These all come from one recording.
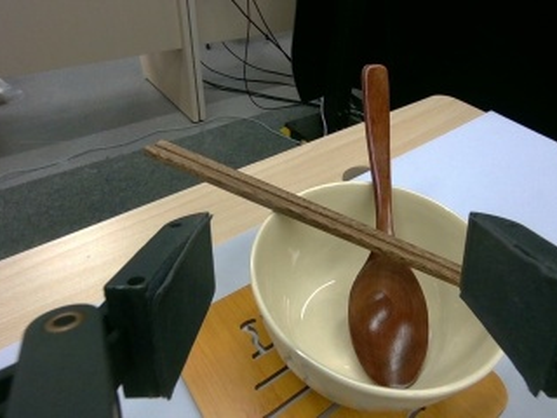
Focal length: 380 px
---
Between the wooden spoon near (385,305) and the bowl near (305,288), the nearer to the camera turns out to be the wooden spoon.
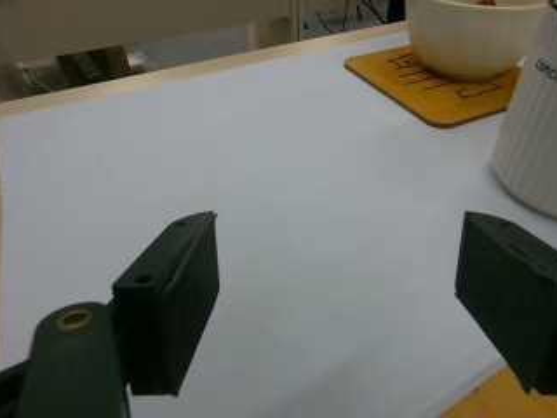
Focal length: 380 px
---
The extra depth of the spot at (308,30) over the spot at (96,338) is 2.24 m.
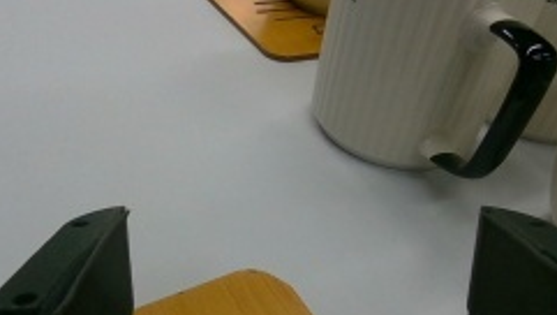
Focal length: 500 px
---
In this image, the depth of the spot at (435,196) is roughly 0.23 m.
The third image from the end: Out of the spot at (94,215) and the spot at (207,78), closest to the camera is the spot at (94,215).
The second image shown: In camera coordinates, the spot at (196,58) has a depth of 2.17 m.
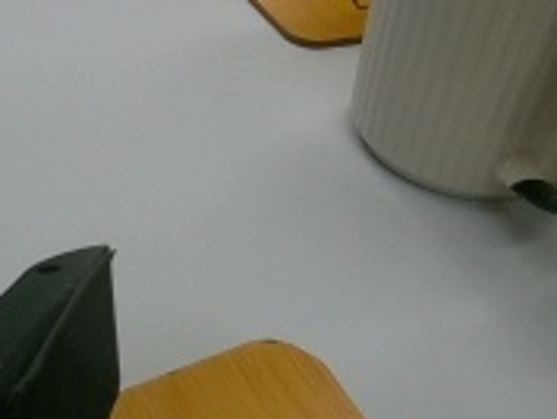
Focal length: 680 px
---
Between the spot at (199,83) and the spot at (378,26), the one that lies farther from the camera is the spot at (199,83).
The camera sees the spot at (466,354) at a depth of 0.19 m.
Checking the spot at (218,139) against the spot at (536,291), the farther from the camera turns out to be the spot at (218,139).
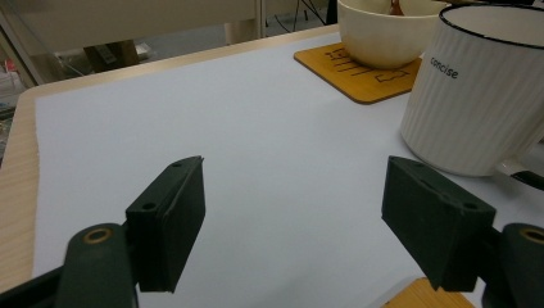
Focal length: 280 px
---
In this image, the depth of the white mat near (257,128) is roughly 0.25 m.
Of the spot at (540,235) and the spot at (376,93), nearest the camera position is the spot at (540,235).
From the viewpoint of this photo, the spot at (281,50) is 0.38 m away.
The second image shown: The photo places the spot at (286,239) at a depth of 0.20 m.
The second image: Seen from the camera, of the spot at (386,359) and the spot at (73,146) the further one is the spot at (73,146).
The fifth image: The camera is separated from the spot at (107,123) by 0.25 m.
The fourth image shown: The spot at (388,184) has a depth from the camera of 0.24 m.
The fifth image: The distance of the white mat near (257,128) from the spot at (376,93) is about 0.13 m.
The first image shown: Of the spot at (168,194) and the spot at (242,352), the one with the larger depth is the spot at (168,194).
